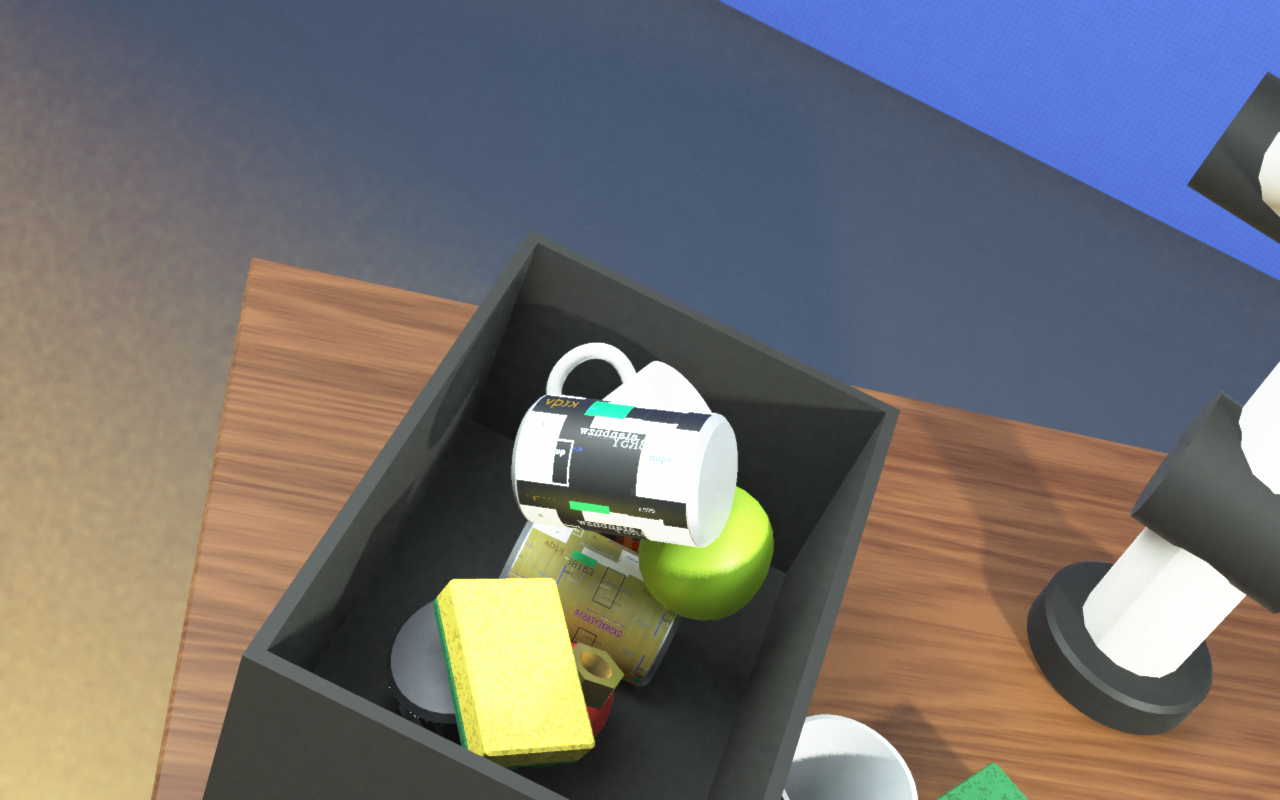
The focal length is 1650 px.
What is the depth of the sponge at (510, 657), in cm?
88.5
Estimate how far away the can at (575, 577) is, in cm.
98.6
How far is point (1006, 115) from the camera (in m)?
3.29
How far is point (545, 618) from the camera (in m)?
0.90
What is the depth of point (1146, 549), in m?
1.11
